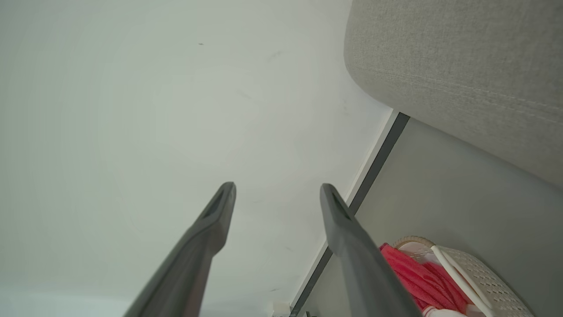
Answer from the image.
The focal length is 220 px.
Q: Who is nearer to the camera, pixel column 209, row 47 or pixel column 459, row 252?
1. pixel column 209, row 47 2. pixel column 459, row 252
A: 2.
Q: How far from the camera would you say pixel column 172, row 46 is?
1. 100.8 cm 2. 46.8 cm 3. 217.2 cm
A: 2.
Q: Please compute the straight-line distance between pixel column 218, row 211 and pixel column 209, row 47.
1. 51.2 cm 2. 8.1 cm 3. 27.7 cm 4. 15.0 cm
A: 1.
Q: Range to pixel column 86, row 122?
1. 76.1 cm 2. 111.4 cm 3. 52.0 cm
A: 3.
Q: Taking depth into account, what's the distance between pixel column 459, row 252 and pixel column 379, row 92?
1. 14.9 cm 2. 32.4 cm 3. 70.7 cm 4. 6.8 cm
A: 2.
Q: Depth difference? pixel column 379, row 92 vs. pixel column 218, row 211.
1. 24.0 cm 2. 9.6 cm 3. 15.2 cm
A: 1.
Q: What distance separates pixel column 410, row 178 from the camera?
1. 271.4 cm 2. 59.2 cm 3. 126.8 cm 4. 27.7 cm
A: 2.
